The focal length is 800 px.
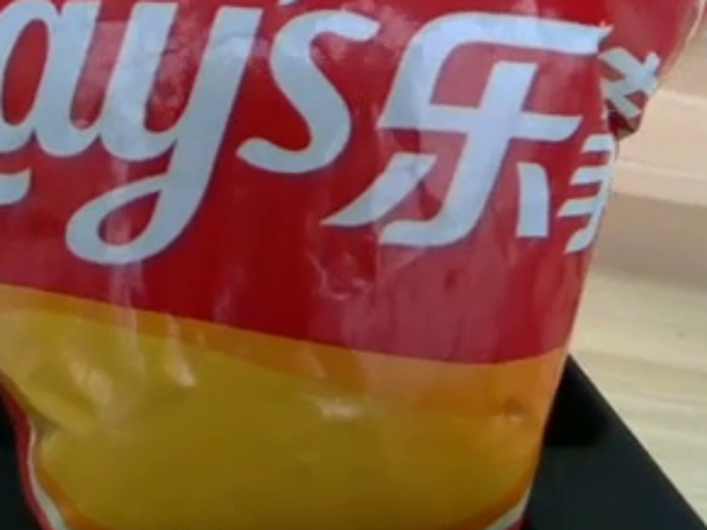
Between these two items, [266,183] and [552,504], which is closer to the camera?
[266,183]

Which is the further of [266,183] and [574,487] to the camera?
[574,487]

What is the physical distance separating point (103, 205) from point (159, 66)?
0.038 feet

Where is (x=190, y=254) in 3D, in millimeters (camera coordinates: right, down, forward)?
(-13, -1, 62)

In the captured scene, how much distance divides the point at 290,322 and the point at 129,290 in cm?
1.3

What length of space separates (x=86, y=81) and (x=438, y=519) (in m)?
0.048

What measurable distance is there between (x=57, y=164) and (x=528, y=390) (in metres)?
0.044

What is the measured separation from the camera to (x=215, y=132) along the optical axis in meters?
0.059

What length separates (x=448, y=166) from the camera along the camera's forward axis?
6.4 centimetres

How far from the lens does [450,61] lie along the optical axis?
0.062 meters

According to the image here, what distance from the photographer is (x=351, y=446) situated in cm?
6.9

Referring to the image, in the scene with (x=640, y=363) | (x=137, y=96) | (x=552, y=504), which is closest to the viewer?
(x=137, y=96)

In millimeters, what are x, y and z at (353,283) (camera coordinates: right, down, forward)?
(0, 1, 64)

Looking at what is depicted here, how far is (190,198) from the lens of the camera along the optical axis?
61 millimetres

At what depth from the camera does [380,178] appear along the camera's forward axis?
0.063m

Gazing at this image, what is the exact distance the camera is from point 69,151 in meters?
0.060

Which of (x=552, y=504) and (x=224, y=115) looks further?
(x=552, y=504)

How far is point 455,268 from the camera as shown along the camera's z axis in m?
0.066

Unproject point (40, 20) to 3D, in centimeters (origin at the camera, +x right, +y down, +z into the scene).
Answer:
(-2.4, -1.9, 5.7)

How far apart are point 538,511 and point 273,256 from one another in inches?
1.50

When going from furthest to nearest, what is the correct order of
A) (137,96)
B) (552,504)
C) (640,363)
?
(640,363) > (552,504) > (137,96)

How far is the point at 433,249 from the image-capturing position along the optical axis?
6.5 centimetres
